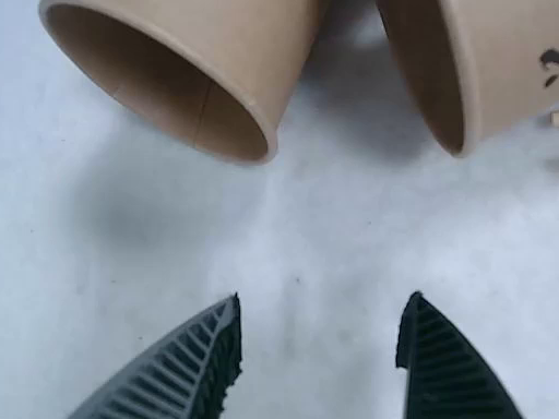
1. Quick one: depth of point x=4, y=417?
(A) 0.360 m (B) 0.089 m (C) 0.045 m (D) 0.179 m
(D)
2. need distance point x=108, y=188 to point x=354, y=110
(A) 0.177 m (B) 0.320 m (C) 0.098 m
(C)
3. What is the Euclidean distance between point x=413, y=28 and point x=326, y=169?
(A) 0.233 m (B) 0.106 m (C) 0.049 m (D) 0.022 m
(C)
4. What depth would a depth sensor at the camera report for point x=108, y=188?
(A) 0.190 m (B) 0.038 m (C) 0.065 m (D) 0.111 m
(A)
